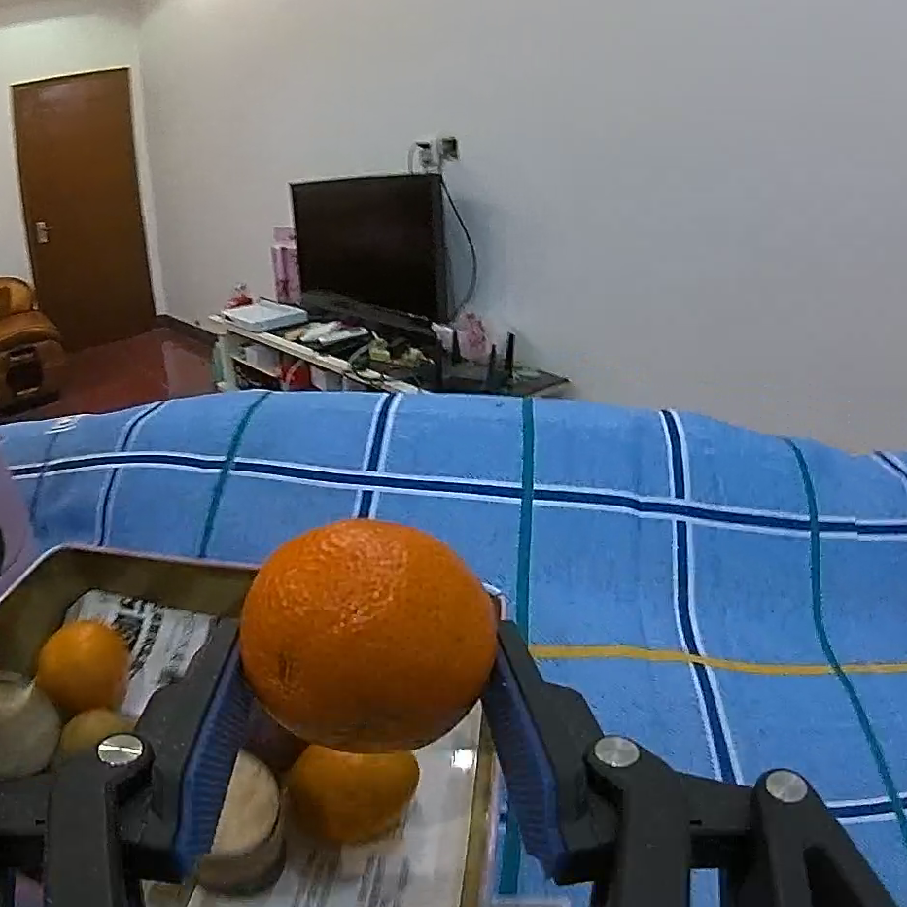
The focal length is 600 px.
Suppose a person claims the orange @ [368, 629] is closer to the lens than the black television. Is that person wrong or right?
Right.
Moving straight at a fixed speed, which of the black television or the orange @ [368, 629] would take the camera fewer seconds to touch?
The orange.
